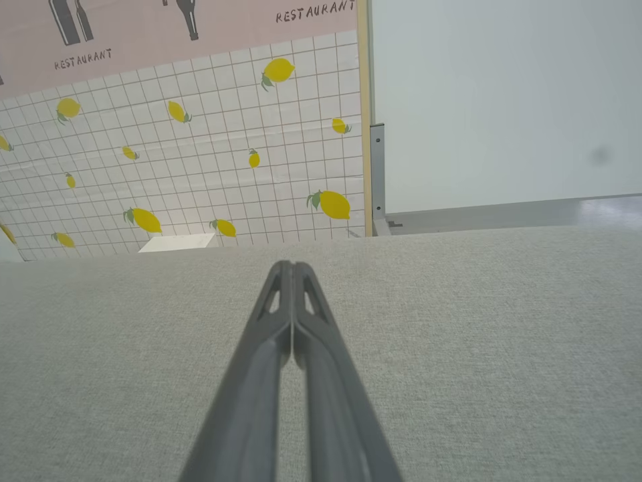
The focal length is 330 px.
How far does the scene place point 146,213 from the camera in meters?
0.931

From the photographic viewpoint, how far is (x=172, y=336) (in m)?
0.284

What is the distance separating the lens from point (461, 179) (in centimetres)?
102.2

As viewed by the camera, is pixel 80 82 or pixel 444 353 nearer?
pixel 444 353

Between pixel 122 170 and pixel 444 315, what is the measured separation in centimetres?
91.7

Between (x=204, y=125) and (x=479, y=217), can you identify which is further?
(x=479, y=217)

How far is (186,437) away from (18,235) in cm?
124.7

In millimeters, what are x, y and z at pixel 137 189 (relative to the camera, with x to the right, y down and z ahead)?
(-529, -148, 897)

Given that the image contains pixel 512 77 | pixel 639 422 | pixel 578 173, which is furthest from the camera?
pixel 578 173

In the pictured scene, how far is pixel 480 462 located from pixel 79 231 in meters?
1.183

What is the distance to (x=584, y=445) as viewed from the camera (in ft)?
0.639

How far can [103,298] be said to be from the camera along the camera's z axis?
13.65 inches

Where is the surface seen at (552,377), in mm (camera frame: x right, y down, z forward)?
(152, 90, 233)

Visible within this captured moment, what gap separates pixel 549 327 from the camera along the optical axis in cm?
27.3

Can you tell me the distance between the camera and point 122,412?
22.1 centimetres

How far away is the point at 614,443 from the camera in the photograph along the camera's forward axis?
195 mm

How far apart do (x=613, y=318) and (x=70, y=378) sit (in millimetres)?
441

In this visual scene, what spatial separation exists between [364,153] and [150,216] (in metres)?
0.642

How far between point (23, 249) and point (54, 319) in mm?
1036

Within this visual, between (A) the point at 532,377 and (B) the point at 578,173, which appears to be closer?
(A) the point at 532,377

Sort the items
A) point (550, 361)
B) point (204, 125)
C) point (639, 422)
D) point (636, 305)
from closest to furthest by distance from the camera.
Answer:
point (639, 422) → point (550, 361) → point (636, 305) → point (204, 125)

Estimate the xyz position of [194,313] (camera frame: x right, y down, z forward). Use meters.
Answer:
(-0.122, 0.071, 0.309)

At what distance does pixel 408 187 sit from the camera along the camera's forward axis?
1.040 metres
